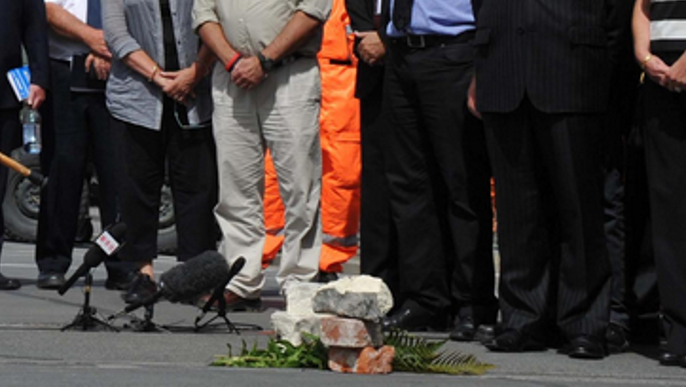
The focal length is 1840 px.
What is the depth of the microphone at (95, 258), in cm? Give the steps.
Opposite edges: (58, 293), (125, 226)
Actual span across the view ≈ 41.2 cm
Apparent span = √((125 - 58)² + (293 - 226)²) = 95 px
Depth = focal length · actual span / apparent span = 1840 · 41.2 / 95 = 798.0 cm
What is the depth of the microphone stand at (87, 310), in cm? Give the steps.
Opposite edges: (60, 330), (118, 330)
Actual span across the view ≈ 25.2 cm
Apparent span = 118 - 60 = 58 px
Depth = focal length · actual span / apparent span = 1840 · 25.2 / 58 = 799.4 cm
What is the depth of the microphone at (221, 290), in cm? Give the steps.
Opposite edges: (238, 257), (220, 317)
Actual span across the view ≈ 27.3 cm
Apparent span = √((238 - 220)² + (317 - 257)²) = 63 px
Depth = focal length · actual span / apparent span = 1840 · 27.3 / 63 = 797.3 cm
